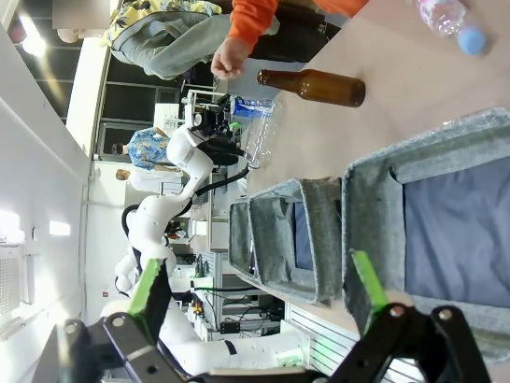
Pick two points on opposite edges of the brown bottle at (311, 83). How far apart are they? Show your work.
Actual span ≈ 5.0 cm
Endpoints: (308, 99), (314, 70)
Span in the image = sqrt((314 - 308)^2 + (99 - 70)^2) = 30 px
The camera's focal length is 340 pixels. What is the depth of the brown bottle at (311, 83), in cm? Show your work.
Distance = focal length * actual span / span in the image = 340 * 5.0 / 30 = 56.7 cm
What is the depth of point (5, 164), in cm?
243.6
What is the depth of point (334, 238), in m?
0.538
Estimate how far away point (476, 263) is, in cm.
31.1
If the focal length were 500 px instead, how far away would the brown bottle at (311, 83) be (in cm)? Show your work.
Distance = focal length * actual span / span in the image = 500 * 5.0 / 30 = 83.3 cm
